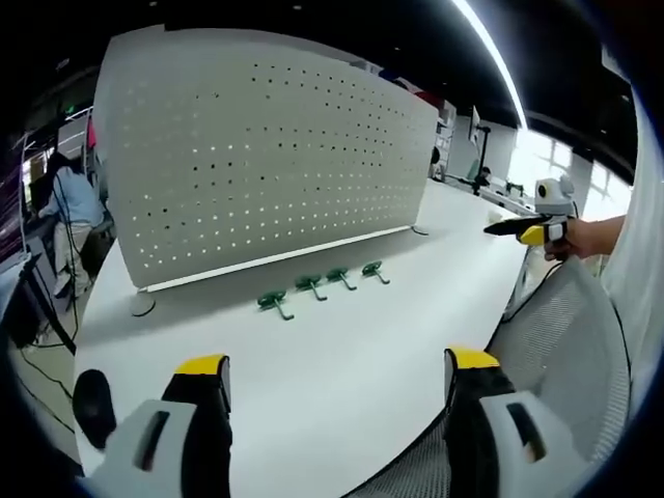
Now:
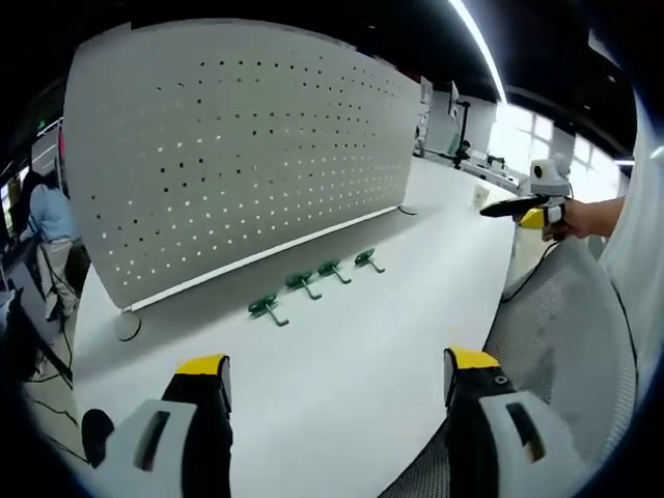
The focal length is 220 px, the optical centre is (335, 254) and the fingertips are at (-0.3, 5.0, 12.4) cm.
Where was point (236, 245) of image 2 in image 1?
[253, 245]
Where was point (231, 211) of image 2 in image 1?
[252, 213]
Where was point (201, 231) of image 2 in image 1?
[223, 228]
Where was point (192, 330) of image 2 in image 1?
[202, 314]
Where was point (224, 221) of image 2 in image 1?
[245, 222]
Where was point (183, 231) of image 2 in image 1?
[206, 226]
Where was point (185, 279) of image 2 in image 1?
[202, 270]
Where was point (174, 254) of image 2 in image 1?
[196, 245]
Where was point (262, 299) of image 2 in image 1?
[271, 295]
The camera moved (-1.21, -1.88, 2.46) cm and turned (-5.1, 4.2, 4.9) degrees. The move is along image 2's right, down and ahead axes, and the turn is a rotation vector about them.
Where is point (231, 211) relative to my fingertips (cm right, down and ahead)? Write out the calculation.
Match in image 1: (252, 213)
Lens distortion: too large to triangulate
Estimated depth ≈ 28.6 cm
Right of the camera ≈ -14.9 cm
Down from the camera ≈ -6.2 cm
Offset = (right, down, depth) - fingertips = (-14.9, -6.2, 28.6) - (-0.3, 5.0, 12.4) = (-14.6, -11.2, 16.2) cm
Between the fingers? no
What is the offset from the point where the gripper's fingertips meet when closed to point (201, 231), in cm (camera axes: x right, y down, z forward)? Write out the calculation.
Match in image 1: (223, 228)
Lens distortion: too large to triangulate
Estimated depth ≈ 26.5 cm
Right of the camera ≈ -18.7 cm
Down from the camera ≈ -3.1 cm
Offset = (right, down, depth) - fingertips = (-18.7, -3.1, 26.5) - (-0.3, 5.0, 12.4) = (-18.4, -8.1, 14.1) cm
Between the fingers? no
